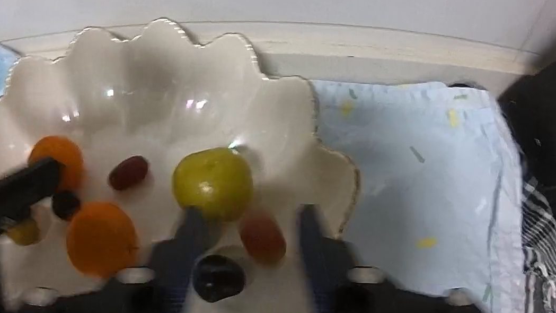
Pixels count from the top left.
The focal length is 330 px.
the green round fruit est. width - 47mm
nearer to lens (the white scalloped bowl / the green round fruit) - the green round fruit
